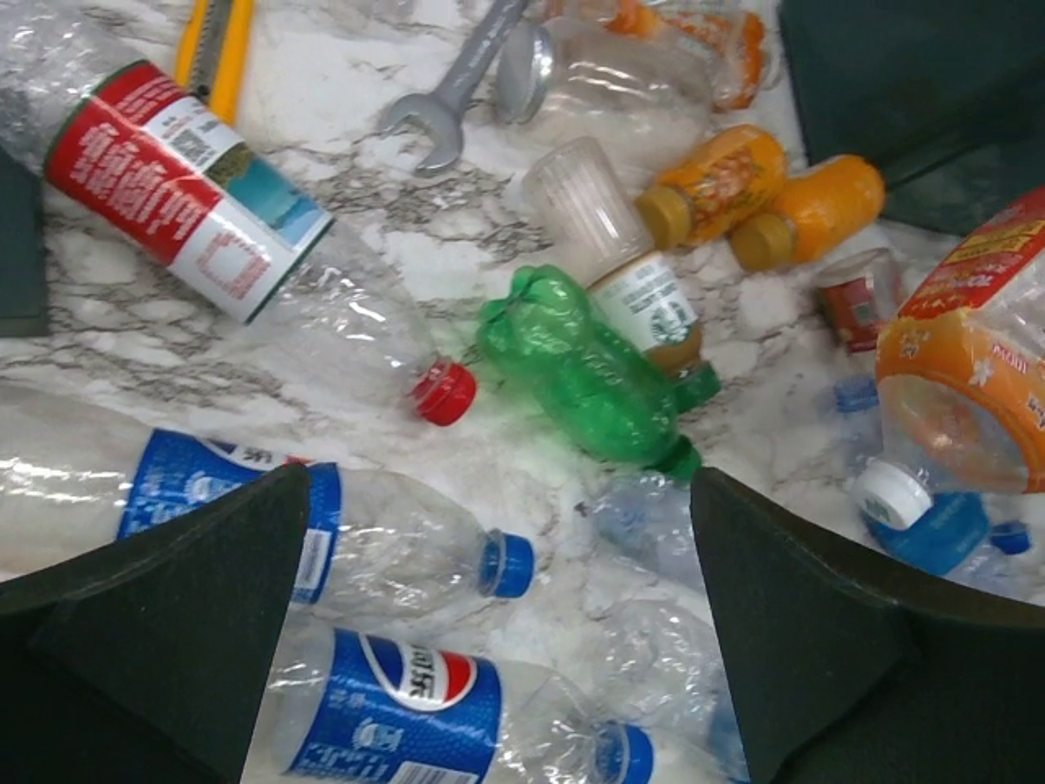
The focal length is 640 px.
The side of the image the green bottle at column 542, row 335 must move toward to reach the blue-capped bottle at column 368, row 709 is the left.
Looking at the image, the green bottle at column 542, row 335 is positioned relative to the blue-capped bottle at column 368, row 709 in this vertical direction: up.
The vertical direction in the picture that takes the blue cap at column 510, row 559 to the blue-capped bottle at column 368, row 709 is down.
